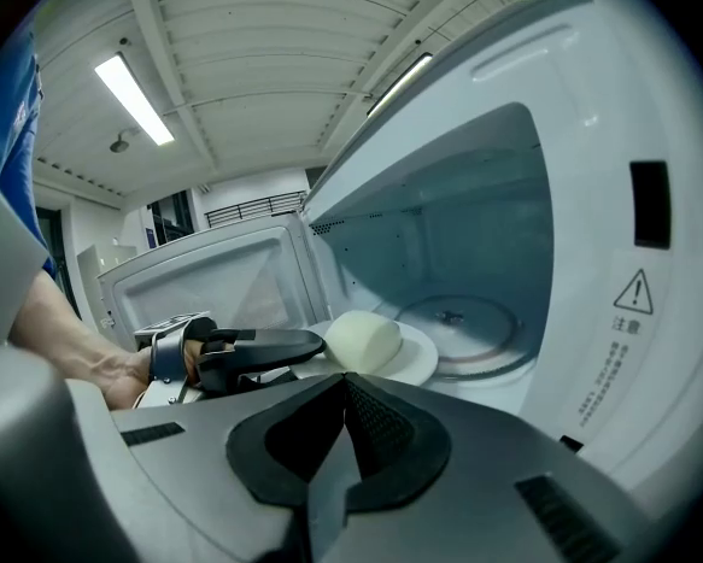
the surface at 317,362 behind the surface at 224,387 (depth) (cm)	4.5
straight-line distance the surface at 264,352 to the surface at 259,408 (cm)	7.5
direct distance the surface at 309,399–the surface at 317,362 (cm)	9.2
